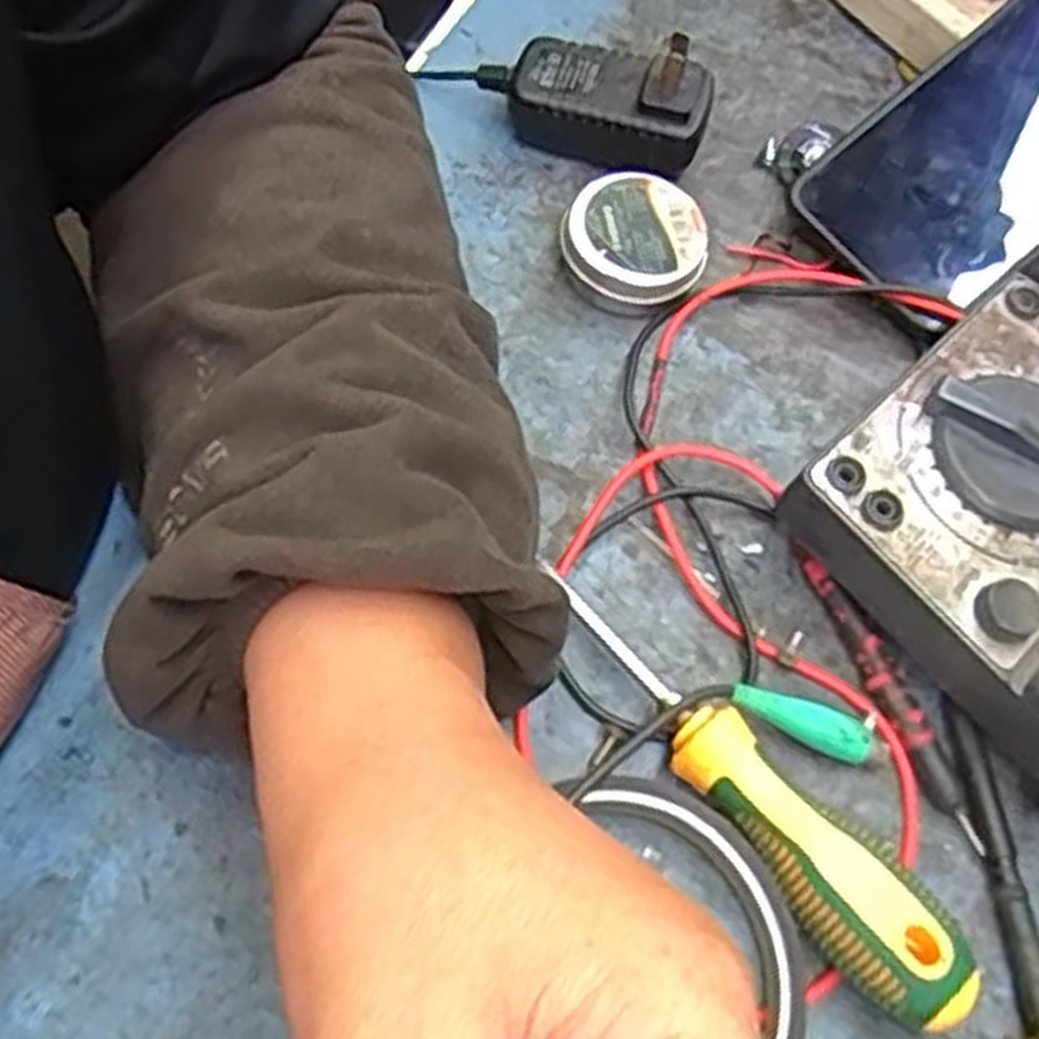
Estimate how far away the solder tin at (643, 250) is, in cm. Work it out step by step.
Opposite edges: (558, 242), (709, 242)
Actual size ≈ 5.3 cm
Size in pixels = 709 - 558 = 151 px
Focal length ≈ 1130 px
Distance from the camera = focal length · actual size / size in pixels = 1130 · 5.3 / 151 = 39.7 cm
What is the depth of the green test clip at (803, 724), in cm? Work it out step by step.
Opposite edges: (731, 692), (874, 748)
Actual size ≈ 4.2 cm
Size in pixels = √((874 - 731)² + (748 - 692)²) = 154 px
Distance from the camera = focal length · actual size / size in pixels = 1130 · 4.2 / 154 = 30.8 cm
